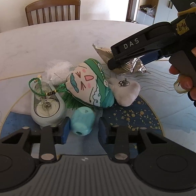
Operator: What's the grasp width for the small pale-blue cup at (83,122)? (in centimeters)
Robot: Just about 2.7 centimeters.
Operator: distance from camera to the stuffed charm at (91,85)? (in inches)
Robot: 6.4 inches.
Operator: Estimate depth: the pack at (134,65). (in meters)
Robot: Maybe 0.213 meters.
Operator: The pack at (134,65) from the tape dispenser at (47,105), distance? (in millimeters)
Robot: Somewhere around 164 millimeters.
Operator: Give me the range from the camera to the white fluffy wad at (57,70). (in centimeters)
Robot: The white fluffy wad at (57,70) sits about 20.6 centimeters away.
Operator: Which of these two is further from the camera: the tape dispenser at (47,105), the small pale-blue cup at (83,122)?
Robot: the tape dispenser
